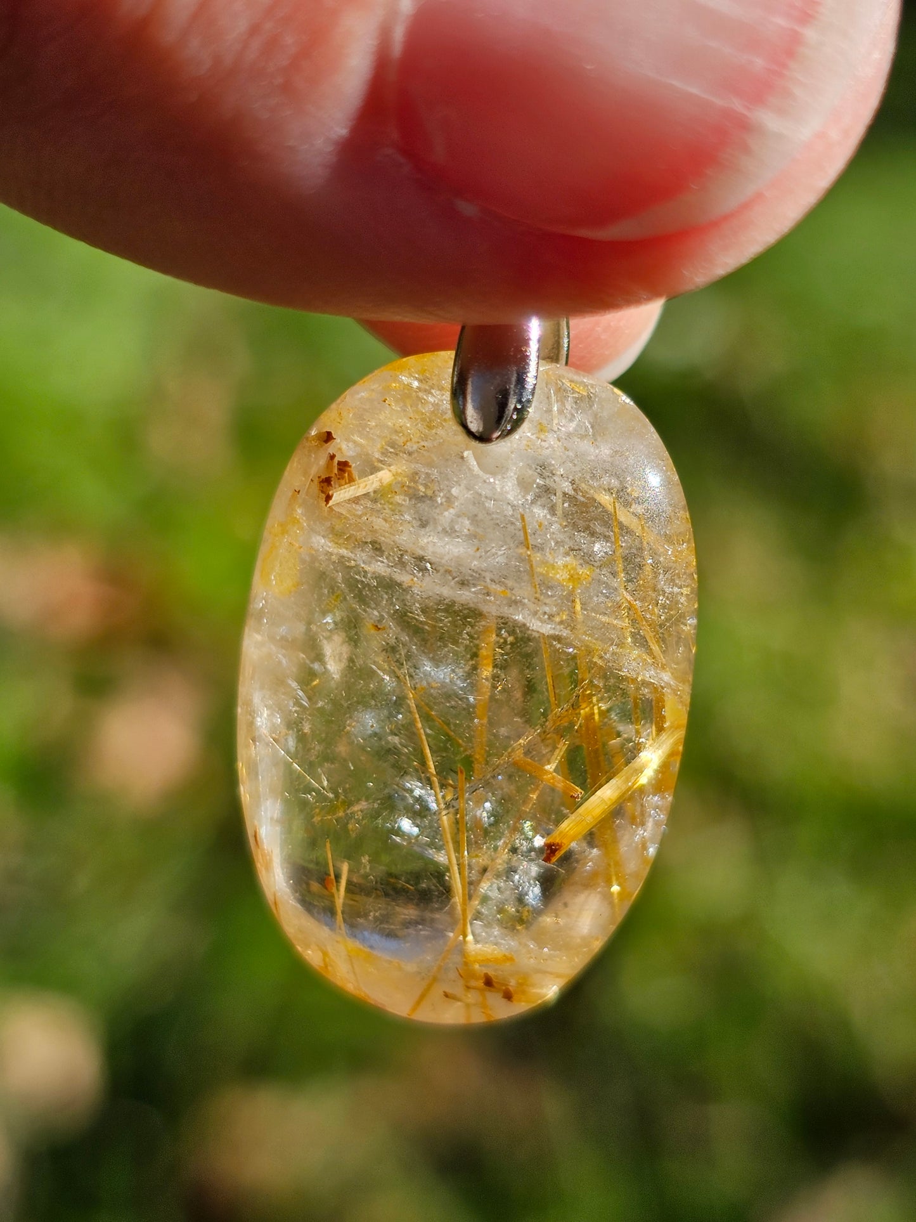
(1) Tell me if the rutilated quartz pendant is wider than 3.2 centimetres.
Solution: no
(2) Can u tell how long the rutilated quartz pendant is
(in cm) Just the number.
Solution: 2.2
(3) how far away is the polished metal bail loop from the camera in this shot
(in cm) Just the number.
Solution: 6.2
